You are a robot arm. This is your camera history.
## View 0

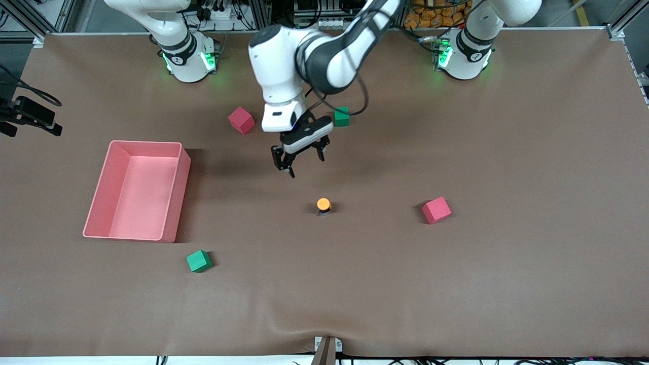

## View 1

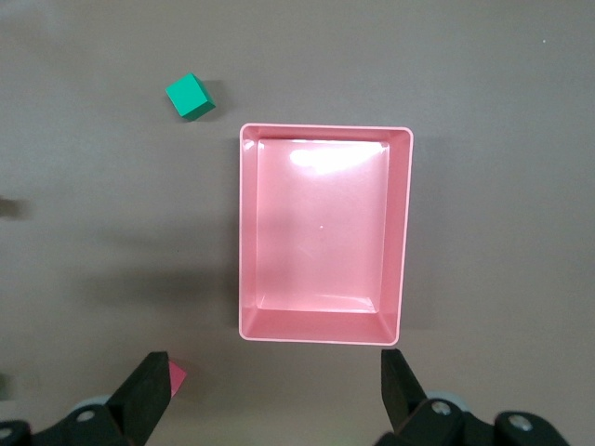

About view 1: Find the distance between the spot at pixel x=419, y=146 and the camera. about 59.0 centimeters
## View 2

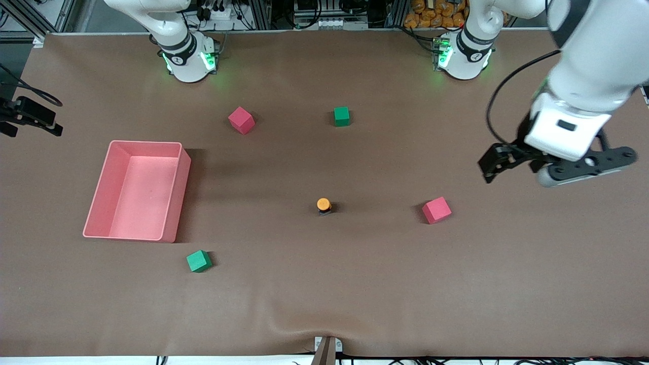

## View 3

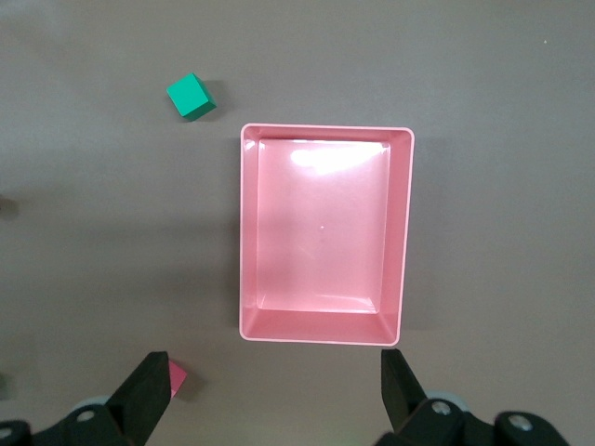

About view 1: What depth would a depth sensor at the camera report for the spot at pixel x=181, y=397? about 67.9 centimeters
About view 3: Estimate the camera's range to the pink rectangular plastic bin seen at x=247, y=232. about 56.5 centimeters
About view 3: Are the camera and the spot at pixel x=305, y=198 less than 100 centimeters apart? yes
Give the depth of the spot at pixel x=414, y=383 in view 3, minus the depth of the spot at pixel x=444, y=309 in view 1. -51.3 centimeters
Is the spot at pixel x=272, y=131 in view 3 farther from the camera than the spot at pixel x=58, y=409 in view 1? no
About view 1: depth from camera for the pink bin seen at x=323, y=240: about 62.2 centimeters
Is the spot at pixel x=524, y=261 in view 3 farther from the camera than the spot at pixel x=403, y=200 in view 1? yes
